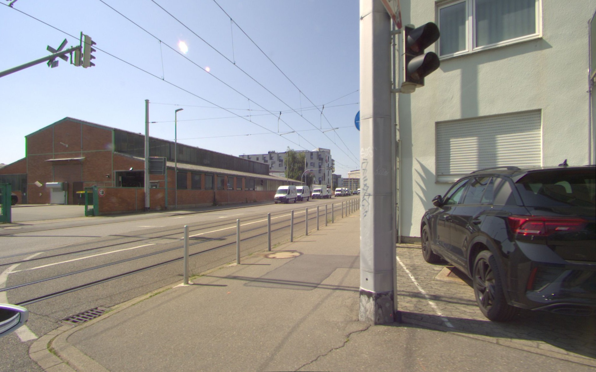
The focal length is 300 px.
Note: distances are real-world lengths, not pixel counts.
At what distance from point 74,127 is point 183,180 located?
13.1 metres

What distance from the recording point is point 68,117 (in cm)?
3212

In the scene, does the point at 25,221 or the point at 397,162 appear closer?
the point at 397,162

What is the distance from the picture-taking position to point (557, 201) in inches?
105

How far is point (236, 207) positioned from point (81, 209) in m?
14.3

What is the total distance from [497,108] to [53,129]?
133 ft

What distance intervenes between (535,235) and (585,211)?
1.24ft

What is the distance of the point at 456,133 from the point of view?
278 inches

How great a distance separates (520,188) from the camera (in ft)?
9.72

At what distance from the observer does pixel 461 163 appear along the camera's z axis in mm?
7006

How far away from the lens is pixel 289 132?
2222 cm

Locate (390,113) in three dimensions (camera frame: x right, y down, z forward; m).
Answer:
(0.93, -0.76, 3.08)

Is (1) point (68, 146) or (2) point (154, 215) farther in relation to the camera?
(1) point (68, 146)

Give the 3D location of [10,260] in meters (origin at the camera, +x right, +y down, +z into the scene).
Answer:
(-6.48, 1.50, 6.85)

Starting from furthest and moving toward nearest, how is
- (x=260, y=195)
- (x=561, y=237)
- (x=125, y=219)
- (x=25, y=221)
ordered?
(x=260, y=195) > (x=125, y=219) > (x=25, y=221) > (x=561, y=237)

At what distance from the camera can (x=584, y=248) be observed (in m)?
2.40

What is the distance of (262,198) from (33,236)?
3774cm

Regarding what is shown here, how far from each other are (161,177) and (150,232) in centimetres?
1877

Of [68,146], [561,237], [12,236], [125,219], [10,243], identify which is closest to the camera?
[561,237]

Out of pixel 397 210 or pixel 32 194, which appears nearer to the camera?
pixel 397 210

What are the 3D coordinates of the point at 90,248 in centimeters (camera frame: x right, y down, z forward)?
(-572, 150, 839)

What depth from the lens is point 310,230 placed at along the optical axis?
1244 cm

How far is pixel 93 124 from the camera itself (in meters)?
31.1
